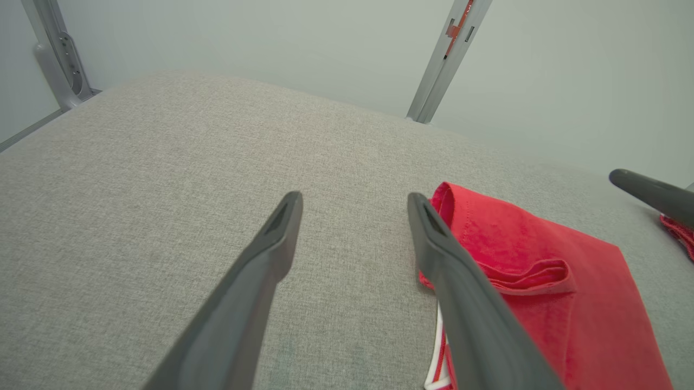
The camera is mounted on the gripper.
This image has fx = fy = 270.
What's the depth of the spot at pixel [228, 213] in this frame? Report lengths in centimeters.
Roughly 23.1 centimeters
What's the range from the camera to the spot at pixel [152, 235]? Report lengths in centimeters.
Roughly 20.3 centimeters
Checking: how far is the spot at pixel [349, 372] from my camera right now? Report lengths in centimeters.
Roughly 17.3 centimeters
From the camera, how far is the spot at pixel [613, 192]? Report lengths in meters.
Roughly 0.457 meters
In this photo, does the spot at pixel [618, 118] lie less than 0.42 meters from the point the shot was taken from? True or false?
False
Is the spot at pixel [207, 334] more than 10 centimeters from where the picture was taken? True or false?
False
